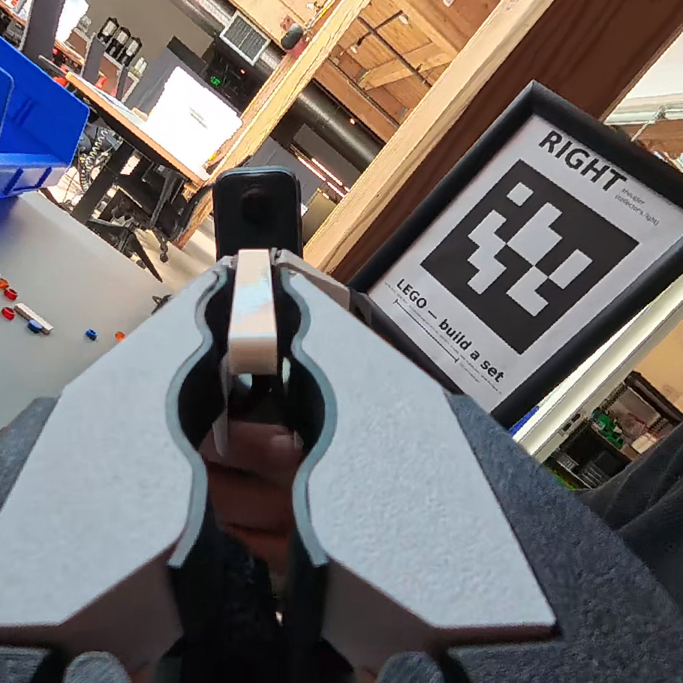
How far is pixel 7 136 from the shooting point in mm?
511

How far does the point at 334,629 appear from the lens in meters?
0.073

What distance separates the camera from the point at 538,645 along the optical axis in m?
0.066

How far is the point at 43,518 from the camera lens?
7.1 centimetres

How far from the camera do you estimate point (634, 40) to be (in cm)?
81.4

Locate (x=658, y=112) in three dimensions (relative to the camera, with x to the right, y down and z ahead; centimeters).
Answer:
(151.4, -113.6, 322.4)

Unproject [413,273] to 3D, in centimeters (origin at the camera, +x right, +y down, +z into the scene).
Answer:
(7.4, -7.9, 70.5)

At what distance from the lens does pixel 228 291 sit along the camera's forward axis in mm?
126

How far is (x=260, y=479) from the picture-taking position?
9.30 inches

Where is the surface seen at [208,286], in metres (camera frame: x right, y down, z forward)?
(-0.029, -0.012, 0.122)

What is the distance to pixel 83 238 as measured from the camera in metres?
0.562

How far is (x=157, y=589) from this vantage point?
66 mm
